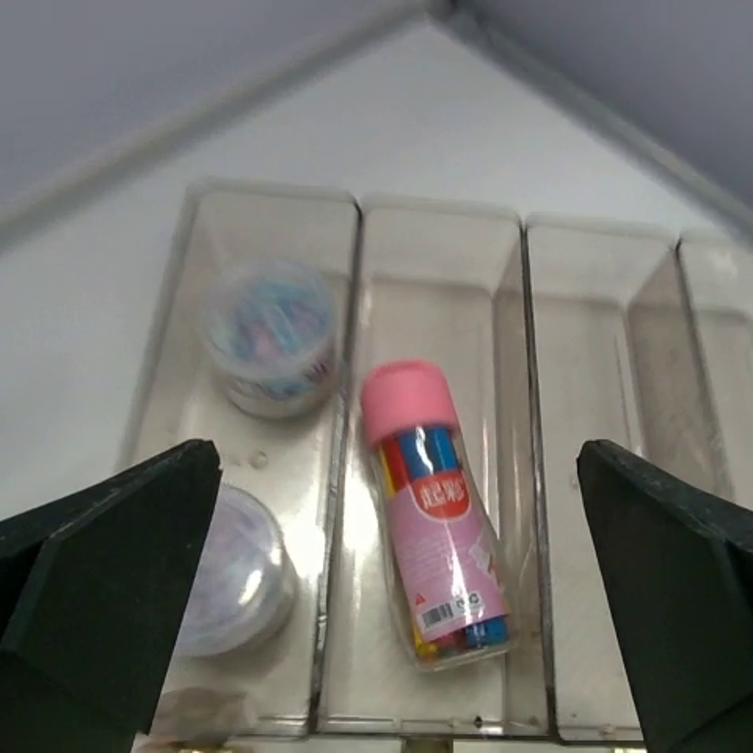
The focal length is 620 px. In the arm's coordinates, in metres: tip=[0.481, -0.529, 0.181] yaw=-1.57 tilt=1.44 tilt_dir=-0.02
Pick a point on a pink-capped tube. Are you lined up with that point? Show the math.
Pink-capped tube: at (430, 516)
Spot straight below the gripper: (369, 589)
Gap right in the picture ≈ 0.022 m
Gap up in the picture ≈ 0.019 m
Picture right, in the arm's axes = (cos(yaw), sin(yaw)) = (cos(-1.57), sin(-1.57)) = (0.001, -1.000)
Picture up, in the arm's axes = (-sin(yaw), cos(yaw)) = (1.000, 0.001)
Move = gap right × picture right + gap up × picture up = 0.022 × (0.001, -1.000) + 0.019 × (1.000, 0.001) = (0.019, -0.022) m
New position = tip + move = (0.481, -0.529) + (0.019, -0.022) = (0.500, -0.551) m
Length of the move = √(0.019² + (-0.022)²) = 0.029 m
Lined up (within 0.02 m)? 0.029 ≥ 0.02, so no
